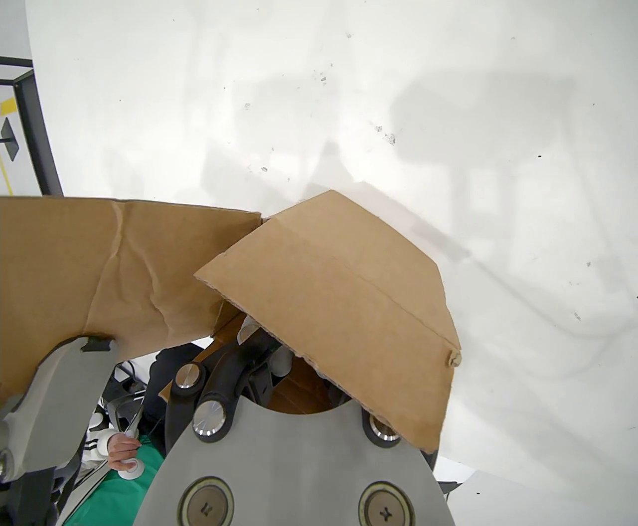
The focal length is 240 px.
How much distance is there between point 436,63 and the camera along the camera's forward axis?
109 mm

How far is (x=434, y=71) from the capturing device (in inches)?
4.37

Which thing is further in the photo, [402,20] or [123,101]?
[123,101]

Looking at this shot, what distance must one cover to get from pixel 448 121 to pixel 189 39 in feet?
0.589

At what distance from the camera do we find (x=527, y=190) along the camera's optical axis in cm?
11.3

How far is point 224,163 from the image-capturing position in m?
0.183

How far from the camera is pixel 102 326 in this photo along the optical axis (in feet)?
0.271

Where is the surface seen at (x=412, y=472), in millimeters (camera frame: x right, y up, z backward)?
(24, -47, -50)

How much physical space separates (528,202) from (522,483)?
24.6cm

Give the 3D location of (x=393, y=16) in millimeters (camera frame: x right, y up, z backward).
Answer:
(45, 124, -109)

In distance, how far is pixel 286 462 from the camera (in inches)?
1.98

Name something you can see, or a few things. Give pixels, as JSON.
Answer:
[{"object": "creased panel", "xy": [99, 264]}]

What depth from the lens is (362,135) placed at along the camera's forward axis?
13.7 centimetres

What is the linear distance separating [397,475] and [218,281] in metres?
0.064

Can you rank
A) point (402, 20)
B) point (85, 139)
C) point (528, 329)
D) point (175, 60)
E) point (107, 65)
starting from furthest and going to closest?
1. point (85, 139)
2. point (107, 65)
3. point (175, 60)
4. point (528, 329)
5. point (402, 20)

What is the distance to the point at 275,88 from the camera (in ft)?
0.481

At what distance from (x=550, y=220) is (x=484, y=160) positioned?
0.047 meters

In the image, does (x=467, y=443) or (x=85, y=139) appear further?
(x=85, y=139)
